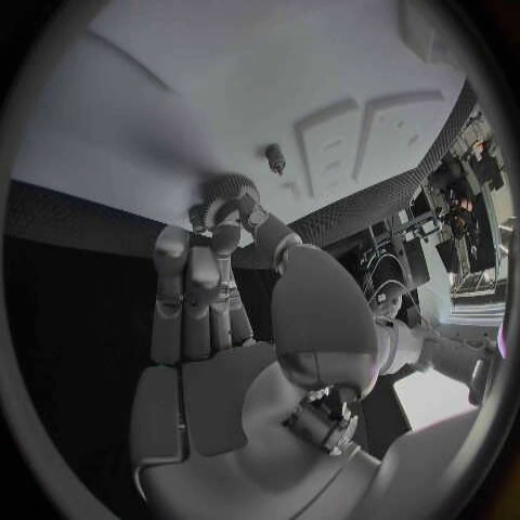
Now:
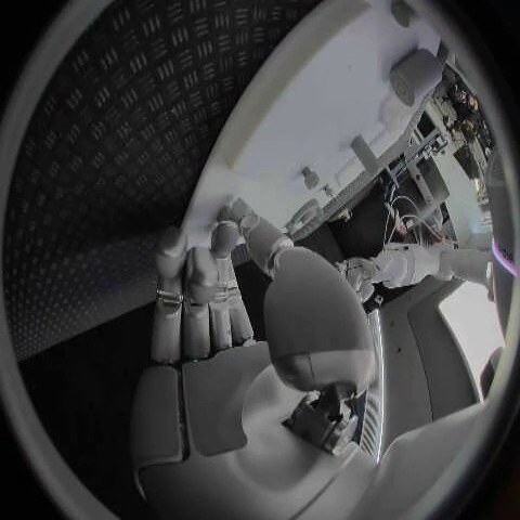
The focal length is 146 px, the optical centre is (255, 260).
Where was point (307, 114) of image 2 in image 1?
out of view
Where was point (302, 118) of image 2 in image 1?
out of view
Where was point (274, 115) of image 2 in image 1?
out of view
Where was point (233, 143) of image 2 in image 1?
out of view
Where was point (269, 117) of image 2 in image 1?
out of view
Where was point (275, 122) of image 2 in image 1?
out of view
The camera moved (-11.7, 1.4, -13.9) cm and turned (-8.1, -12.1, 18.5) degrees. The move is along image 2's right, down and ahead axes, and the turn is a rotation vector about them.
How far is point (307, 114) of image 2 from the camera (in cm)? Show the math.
Match in image 1: out of view, so can't triangulate
Depth by eye ≈ 6.4 cm
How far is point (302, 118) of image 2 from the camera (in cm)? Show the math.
Match in image 1: out of view, so can't triangulate
Depth by eye ≈ 6.5 cm
